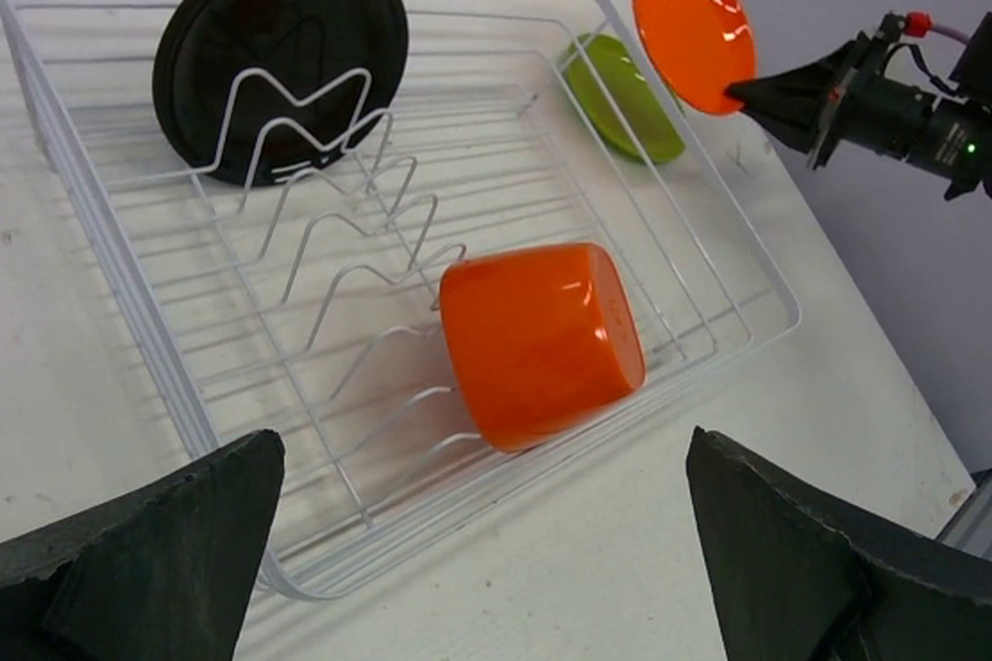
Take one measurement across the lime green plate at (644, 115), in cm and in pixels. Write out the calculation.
True span ≈ 13.0 cm
Edge pixels: (586, 51), (656, 163)
Span in the image = √((656 - 586)² + (163 - 51)²) = 132 px
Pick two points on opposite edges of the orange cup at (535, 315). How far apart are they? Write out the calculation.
True span ≈ 9.5 cm
Edge pixels: (517, 251), (567, 428)
Span in the image = √((567 - 517)² + (428 - 251)²) = 184 px
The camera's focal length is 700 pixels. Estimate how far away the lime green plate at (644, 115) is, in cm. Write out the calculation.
Depth = focal length · true span / span in the image = 700 · 13.0 / 132 = 68.9 cm
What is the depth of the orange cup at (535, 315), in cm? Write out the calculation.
Depth = focal length · true span / span in the image = 700 · 9.5 / 184 = 36.1 cm
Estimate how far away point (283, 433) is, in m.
0.378
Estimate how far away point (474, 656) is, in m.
0.385
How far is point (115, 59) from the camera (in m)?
0.414
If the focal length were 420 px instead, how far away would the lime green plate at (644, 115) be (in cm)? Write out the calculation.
Depth = focal length · true span / span in the image = 420 · 13.0 / 132 = 41.4 cm
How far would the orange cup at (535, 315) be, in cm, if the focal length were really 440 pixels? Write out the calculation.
Depth = focal length · true span / span in the image = 440 · 9.5 / 184 = 22.7 cm
